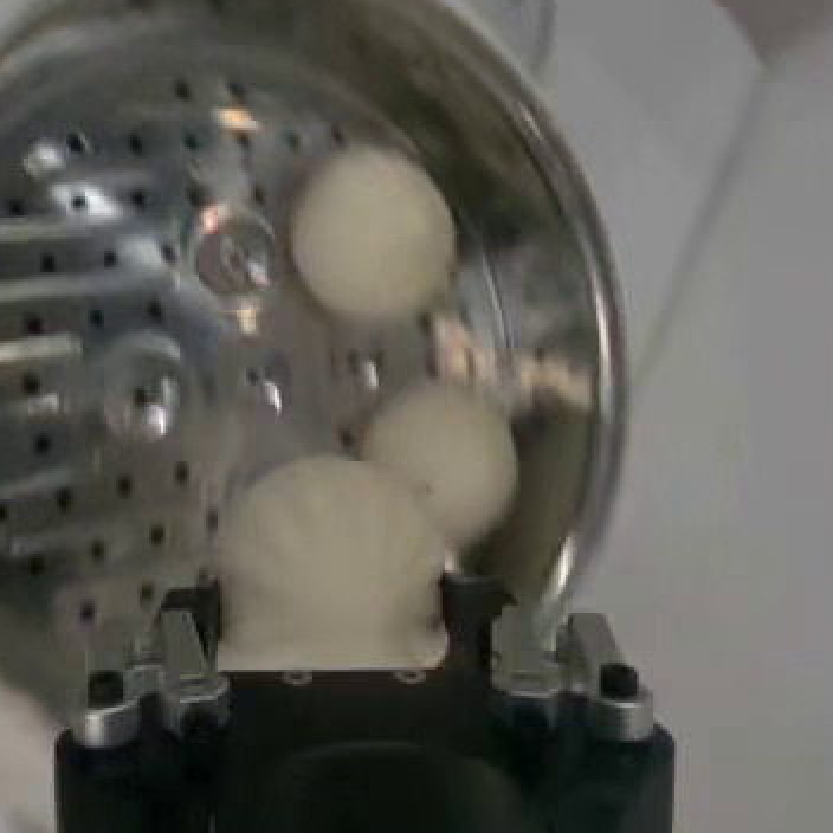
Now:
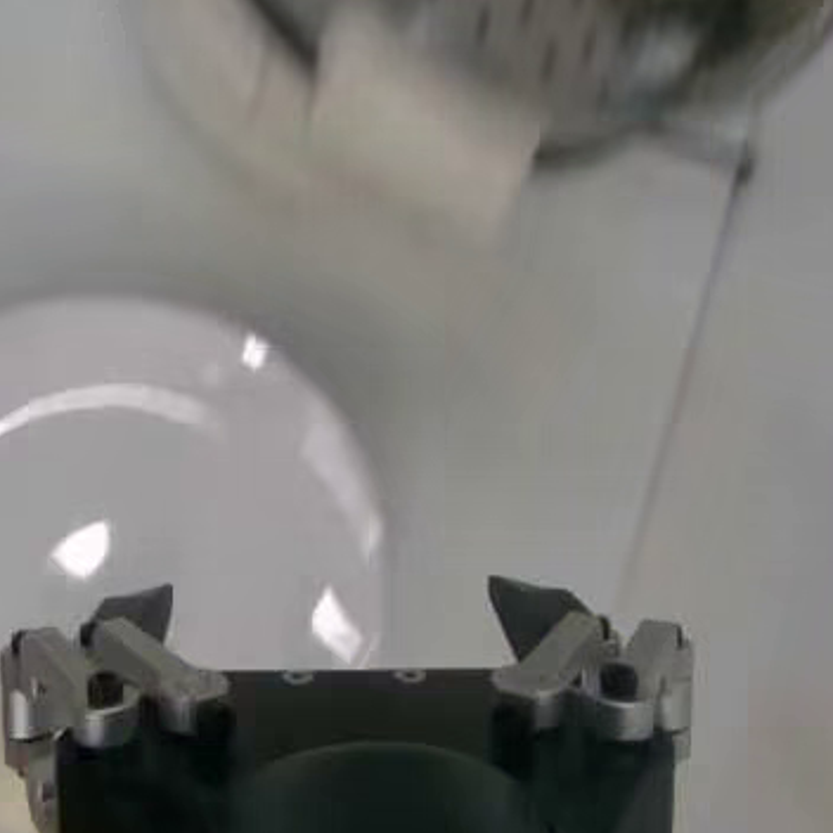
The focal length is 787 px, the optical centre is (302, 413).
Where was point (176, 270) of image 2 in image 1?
out of view
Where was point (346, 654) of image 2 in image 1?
out of view
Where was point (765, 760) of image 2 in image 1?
out of view
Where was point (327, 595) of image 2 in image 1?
out of view
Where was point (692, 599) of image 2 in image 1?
out of view
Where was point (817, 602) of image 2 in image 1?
out of view
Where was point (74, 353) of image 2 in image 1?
out of view
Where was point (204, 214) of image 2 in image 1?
out of view
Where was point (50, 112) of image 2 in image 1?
out of view
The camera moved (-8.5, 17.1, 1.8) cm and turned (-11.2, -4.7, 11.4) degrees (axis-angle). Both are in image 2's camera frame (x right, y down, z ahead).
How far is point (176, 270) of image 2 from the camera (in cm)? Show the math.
Match in image 1: out of view, so can't triangulate
Estimated depth: about 42.8 cm
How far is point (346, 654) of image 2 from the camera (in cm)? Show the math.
Match in image 1: out of view, so can't triangulate
Estimated depth: about 45.8 cm
